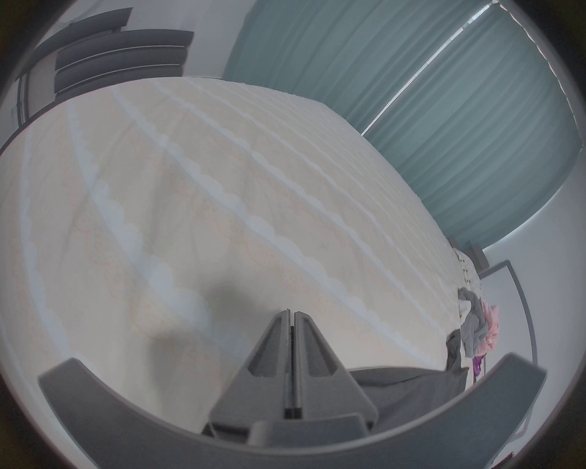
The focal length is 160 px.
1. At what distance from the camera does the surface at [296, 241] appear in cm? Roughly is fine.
The surface at [296, 241] sits about 14 cm away.
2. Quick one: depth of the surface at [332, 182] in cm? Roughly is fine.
The depth is 23 cm.
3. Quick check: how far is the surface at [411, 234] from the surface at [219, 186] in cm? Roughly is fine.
Approximately 42 cm.
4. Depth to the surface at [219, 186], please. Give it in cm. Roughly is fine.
Its depth is about 13 cm.
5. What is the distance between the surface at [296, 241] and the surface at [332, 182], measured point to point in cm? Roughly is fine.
~14 cm
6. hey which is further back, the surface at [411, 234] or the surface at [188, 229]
It would be the surface at [411, 234].
